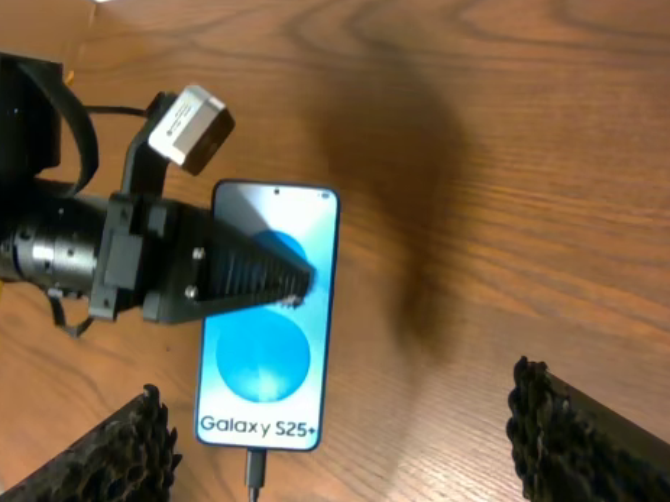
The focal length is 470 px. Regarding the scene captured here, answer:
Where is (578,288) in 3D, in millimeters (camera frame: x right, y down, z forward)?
(167, 26, 325)

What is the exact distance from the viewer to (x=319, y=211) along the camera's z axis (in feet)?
0.923

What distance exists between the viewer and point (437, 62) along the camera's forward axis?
424 millimetres

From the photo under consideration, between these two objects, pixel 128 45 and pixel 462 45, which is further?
pixel 128 45

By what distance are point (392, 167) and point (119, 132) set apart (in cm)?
48.0

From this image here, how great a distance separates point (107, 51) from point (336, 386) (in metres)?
0.701

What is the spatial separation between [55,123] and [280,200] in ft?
0.430

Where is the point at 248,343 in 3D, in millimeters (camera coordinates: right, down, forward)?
(-51, 54, 274)

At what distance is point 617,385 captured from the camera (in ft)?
0.989

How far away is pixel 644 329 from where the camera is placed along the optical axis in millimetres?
300

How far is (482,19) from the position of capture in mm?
409

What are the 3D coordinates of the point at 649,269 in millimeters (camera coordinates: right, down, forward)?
(203, 12, 305)

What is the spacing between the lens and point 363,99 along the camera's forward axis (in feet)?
1.513

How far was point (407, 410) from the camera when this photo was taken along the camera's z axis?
0.371 m

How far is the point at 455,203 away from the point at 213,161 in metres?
0.311

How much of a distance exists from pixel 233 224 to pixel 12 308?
70.0 centimetres

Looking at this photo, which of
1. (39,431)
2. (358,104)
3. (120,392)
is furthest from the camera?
(39,431)

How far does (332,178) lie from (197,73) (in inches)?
11.62

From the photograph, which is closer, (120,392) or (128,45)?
(120,392)

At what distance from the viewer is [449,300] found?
0.372m

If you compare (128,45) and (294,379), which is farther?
(128,45)

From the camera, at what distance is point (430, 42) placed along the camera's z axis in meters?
0.433

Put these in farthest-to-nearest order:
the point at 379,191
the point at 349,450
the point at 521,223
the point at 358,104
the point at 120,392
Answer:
the point at 120,392, the point at 358,104, the point at 379,191, the point at 349,450, the point at 521,223
